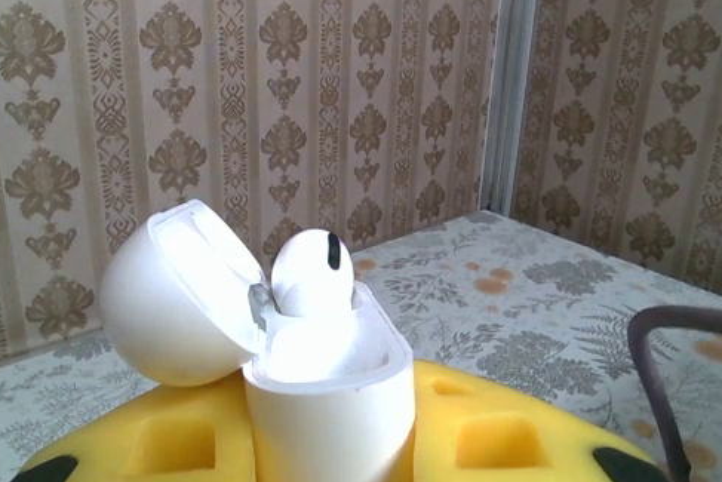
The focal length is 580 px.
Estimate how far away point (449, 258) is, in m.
0.79
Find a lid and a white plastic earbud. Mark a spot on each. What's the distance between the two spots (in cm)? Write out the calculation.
Lid: pixel (175, 285), depth ≈ 6.2 cm
White plastic earbud: pixel (313, 275), depth ≈ 8.2 cm
Offset in the image plane ≈ 1.5 cm
Depth offset = 8.2 - 6.2 = 2.0 cm
Distance = √(offset in the image plane² + depth offset²) = √(1.5² + 2.0²) = 2.5 cm
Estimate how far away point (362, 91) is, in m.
0.79
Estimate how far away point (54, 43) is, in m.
0.54
